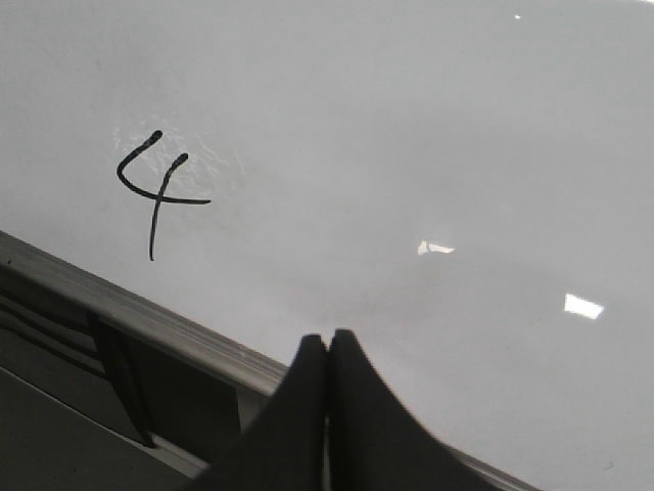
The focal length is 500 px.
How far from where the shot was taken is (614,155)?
0.216m

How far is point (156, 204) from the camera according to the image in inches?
11.45

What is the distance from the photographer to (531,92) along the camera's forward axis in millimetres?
224

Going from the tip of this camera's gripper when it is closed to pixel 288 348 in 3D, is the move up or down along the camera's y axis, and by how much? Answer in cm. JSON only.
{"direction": "down", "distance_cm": 3.0}

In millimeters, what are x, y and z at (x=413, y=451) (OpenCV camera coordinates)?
(11, 30, 69)

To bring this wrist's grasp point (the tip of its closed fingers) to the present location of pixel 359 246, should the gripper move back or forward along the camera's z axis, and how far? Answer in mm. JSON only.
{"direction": "forward", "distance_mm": 138}

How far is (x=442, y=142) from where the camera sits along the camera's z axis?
9.37 inches

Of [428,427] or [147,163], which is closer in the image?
[428,427]

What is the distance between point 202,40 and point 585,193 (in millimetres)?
208

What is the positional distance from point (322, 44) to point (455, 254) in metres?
0.123

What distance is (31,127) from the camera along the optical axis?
31.5 centimetres

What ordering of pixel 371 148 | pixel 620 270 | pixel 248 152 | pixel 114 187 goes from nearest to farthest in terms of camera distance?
pixel 620 270 < pixel 371 148 < pixel 248 152 < pixel 114 187

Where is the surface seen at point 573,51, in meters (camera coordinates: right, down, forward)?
(0.104, -0.079, 0.217)

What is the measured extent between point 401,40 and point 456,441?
0.641 feet

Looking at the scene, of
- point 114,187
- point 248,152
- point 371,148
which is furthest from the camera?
point 114,187

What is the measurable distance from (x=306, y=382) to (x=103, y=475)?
1.076m

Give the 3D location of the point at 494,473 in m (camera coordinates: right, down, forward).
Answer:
(0.078, 0.114, 0.241)

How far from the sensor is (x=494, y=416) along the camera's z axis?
24.0 cm

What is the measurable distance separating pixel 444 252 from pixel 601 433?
0.106 m

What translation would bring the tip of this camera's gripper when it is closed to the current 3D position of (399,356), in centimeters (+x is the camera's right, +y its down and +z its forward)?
(3.4, 3.0, 13.6)

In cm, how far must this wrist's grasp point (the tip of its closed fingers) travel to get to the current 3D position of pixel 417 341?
14.1

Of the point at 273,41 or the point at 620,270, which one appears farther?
the point at 273,41

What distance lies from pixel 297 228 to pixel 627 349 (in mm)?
163

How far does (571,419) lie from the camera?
0.230 m

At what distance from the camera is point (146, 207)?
0.961 ft

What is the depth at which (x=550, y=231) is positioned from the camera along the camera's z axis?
22.7cm

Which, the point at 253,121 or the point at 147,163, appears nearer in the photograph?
the point at 253,121
